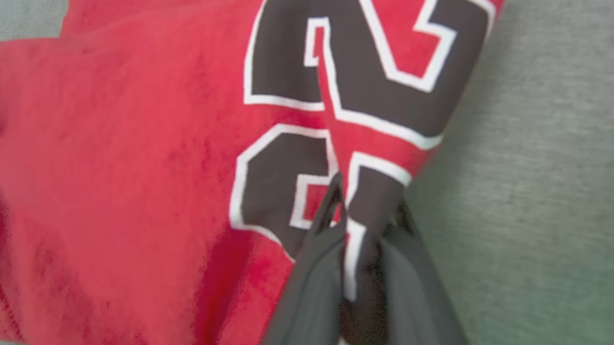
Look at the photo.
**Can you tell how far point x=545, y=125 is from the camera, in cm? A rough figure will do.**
approximately 9 centimetres

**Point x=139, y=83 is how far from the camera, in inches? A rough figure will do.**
approximately 6 inches

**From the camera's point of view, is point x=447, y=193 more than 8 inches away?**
no

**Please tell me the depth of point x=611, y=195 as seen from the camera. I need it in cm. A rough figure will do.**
approximately 8 centimetres

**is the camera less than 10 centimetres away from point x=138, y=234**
no

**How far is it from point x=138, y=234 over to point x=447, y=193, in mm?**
approximately 109 millimetres

